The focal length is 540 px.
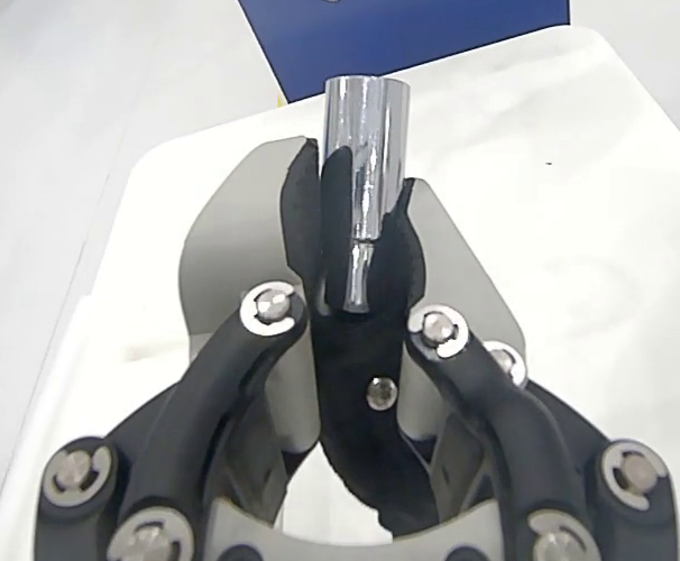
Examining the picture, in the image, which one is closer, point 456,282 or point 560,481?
point 560,481

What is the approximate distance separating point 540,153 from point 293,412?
1.529ft

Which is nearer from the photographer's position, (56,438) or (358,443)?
(358,443)

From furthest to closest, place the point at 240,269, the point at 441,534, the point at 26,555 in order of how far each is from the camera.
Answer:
the point at 26,555 > the point at 240,269 > the point at 441,534

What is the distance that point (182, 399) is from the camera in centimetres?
7.7

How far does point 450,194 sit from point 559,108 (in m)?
0.151

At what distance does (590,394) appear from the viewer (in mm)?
360

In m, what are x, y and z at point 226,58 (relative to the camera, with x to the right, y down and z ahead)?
(-0.445, -0.852, 1.995)

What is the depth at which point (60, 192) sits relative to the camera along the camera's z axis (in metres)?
1.819

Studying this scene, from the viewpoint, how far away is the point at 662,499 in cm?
7.3

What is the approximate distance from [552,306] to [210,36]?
7.055 ft

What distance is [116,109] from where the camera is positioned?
6.647 ft

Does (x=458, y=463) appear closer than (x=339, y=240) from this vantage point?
Yes

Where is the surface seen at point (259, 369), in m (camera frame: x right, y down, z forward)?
(-0.011, 0.013, 0.080)

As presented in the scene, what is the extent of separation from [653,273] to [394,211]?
35.7 centimetres

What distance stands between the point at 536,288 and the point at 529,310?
0.064 feet

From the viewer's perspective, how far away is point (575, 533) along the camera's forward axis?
2.58 inches

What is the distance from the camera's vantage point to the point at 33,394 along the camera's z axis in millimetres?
1340

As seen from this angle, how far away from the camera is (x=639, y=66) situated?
133.7 cm

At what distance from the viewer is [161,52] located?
2.200 meters

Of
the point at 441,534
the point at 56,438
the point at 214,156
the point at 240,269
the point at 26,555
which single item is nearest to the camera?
the point at 441,534

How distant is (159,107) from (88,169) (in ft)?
1.121

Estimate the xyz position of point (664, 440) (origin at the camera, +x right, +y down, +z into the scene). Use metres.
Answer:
(0.197, 0.098, 0.331)
